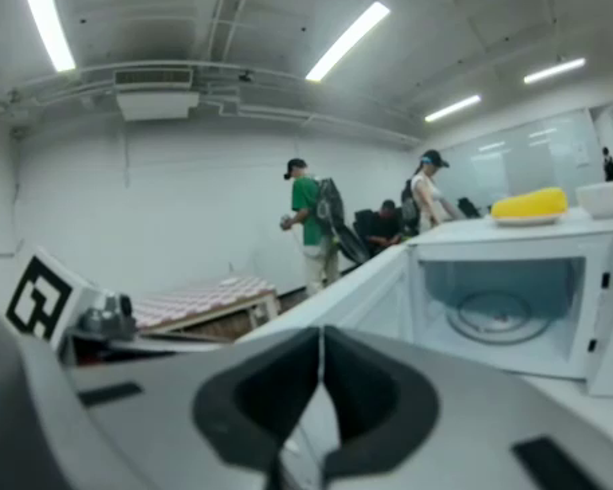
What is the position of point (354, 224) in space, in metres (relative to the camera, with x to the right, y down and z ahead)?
(0.760, -0.314, 3.105)

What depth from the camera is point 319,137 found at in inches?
141.64

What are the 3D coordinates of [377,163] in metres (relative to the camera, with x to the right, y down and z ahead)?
(1.679, -1.936, 4.377)

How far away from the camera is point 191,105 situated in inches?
81.50

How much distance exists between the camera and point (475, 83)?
111.44 inches

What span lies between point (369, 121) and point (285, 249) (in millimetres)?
3487

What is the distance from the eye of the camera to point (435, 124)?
430.8cm

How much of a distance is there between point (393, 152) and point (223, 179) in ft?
14.264

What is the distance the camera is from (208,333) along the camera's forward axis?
221.7 centimetres

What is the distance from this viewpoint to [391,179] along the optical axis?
4574mm

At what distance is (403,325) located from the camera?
335 millimetres

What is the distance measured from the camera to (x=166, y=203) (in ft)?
7.762

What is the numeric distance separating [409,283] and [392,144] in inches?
221.64

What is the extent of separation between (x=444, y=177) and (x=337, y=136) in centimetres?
315.8

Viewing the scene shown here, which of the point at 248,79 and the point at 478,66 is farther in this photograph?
the point at 478,66

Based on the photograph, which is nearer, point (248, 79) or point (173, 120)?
point (248, 79)

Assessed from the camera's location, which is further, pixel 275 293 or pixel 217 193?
pixel 217 193
